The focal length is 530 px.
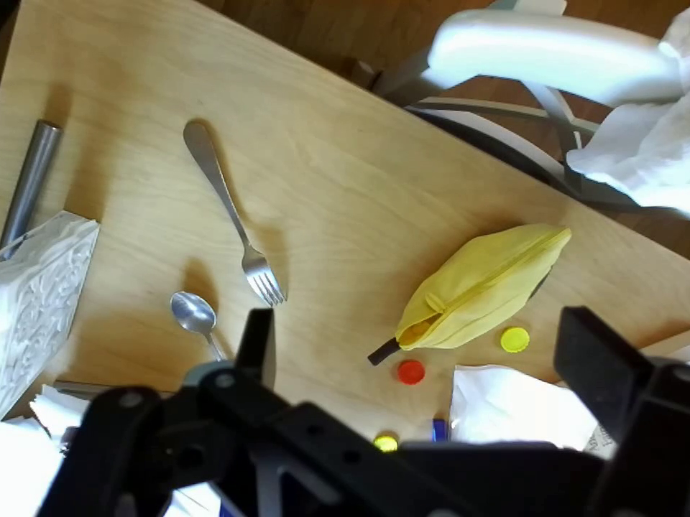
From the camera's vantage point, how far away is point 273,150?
51.8 centimetres

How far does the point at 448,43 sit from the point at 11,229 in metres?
0.44

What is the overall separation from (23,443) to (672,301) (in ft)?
2.51

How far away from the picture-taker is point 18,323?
16.36 inches

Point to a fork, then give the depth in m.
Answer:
[227,209], 0.533 m

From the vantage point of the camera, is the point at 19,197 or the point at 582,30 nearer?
the point at 582,30

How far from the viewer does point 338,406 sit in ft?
2.11

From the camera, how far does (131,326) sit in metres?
0.58

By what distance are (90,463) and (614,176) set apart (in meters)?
0.42

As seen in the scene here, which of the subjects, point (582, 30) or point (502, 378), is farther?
point (502, 378)

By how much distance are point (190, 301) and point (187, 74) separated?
9.04 inches

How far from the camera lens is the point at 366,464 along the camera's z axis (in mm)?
83

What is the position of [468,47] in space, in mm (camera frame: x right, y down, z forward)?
(97, -167, 425)

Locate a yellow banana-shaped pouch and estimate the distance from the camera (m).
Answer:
[483,287], 0.541 m

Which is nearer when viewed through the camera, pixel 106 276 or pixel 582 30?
pixel 582 30

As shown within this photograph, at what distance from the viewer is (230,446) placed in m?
0.11

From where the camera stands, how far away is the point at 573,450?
95mm

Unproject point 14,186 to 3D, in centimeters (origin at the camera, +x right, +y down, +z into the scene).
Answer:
(-32.7, -7.1, 50.7)

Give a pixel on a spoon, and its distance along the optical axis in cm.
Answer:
[193,312], 56.3 cm

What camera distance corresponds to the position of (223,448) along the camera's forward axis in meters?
0.11
